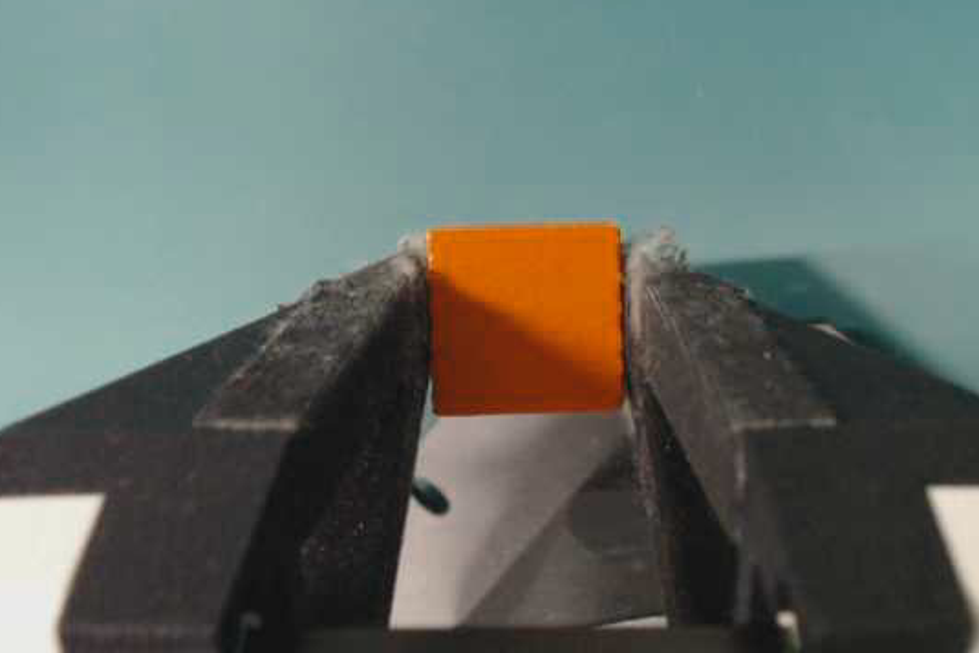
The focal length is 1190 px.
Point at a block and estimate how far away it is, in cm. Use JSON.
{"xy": [526, 297], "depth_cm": 15.6}
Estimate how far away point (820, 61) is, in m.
0.30
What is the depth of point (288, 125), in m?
0.32
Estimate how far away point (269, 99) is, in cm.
31.5
